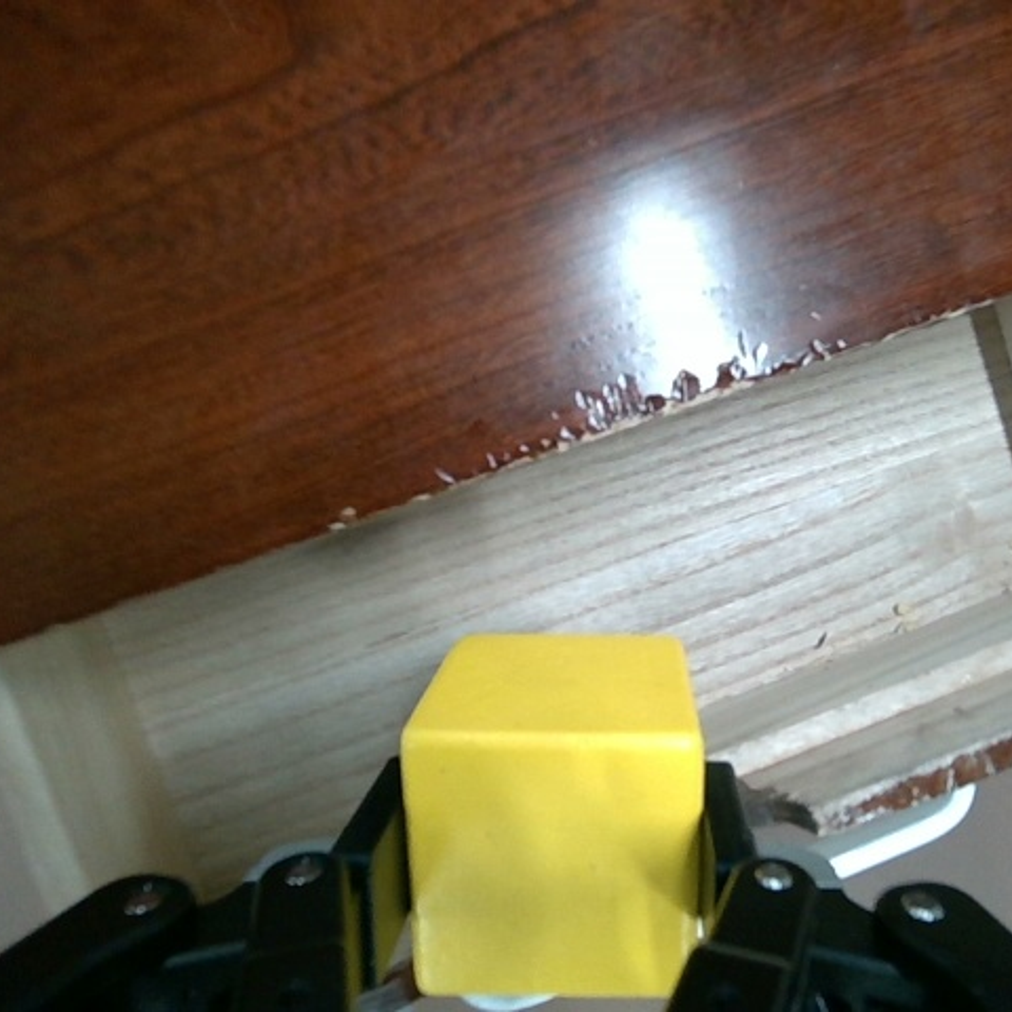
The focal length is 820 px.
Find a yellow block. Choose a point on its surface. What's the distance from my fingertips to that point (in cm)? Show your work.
Where the fingertips would meet: pixel (565, 806), depth ≈ 16.4 cm
Yellow block: pixel (551, 842), depth ≈ 13.5 cm
Ahead = object depth - fingertip depth = 13.5 - 16.4 = -2.9 cm
Right of the fingertips ≈ 0.0 cm
Down from the fingertips ≈ -0.5 cm
Distance = sqrt(ahead^2 + right^2 + down^2) = sqrt((-2.9)^2 + 0.0^2 + (-0.5)^2) = 2.9 cm
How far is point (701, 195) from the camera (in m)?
0.18
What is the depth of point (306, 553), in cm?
25.1
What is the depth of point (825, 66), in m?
0.18
